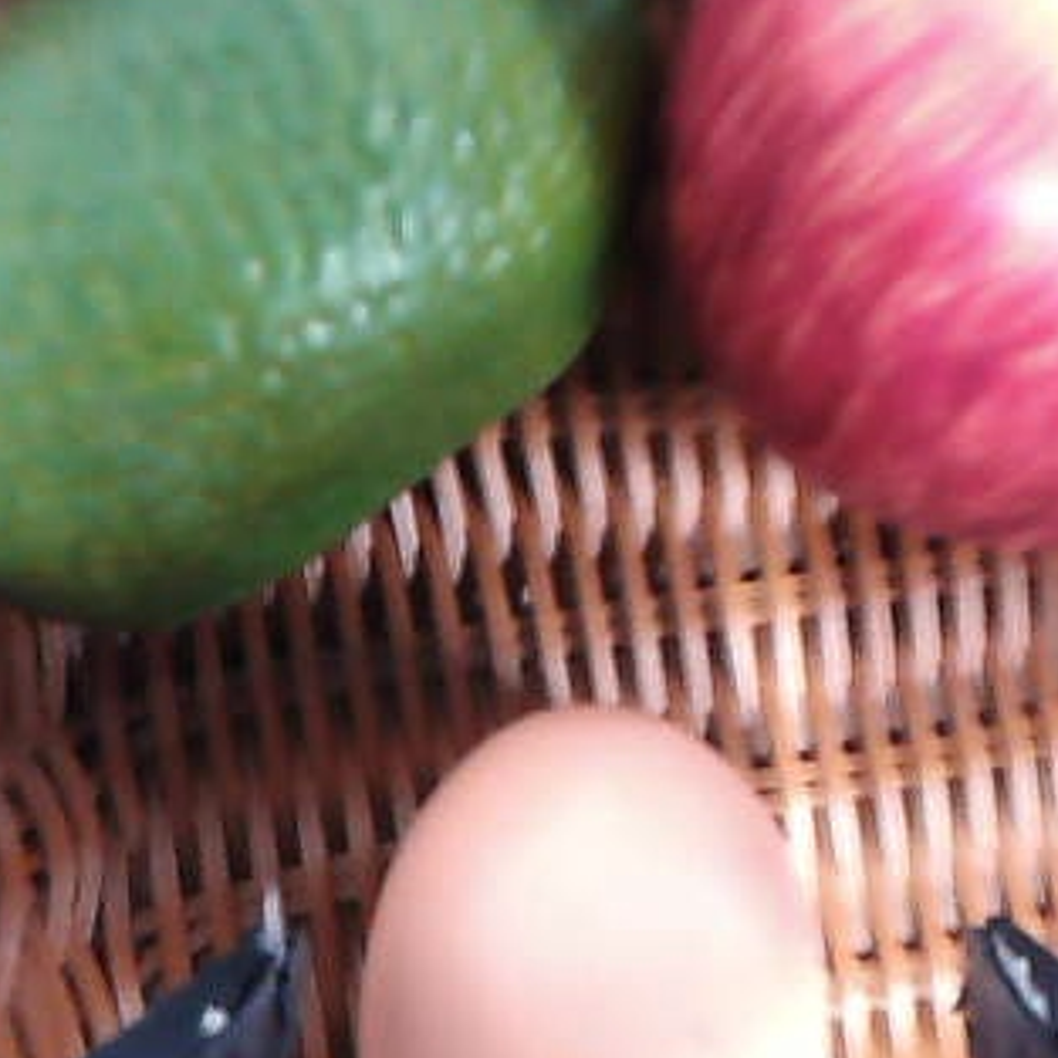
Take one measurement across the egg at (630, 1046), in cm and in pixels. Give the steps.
Real size ≈ 4.3 cm
Opposite edges: (359, 1046), (829, 1046)
Apparent size = 829 - 359 = 470 px
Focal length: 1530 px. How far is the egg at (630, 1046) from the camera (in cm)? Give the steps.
Distance from the camera = focal length * real size / apparent size = 1530 * 4.3 / 470 = 14.0 cm
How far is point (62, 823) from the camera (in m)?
0.159
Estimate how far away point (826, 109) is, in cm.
11.4
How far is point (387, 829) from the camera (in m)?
0.171
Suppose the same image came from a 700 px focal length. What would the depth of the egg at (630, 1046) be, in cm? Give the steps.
Distance from the camera = focal length * real size / apparent size = 700 * 4.3 / 470 = 6.4 cm
